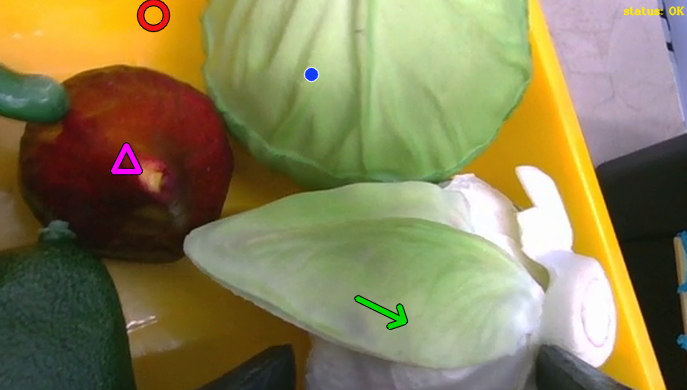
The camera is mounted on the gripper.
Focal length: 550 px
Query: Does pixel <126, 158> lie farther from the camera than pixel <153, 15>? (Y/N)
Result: N
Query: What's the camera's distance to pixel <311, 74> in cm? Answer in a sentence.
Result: I'd estimate 13.9 centimetres.
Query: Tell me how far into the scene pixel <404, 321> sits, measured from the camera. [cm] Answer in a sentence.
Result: The depth is 11.6 centimetres.
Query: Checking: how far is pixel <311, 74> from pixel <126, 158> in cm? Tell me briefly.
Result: Estimated: 4.7 centimetres.
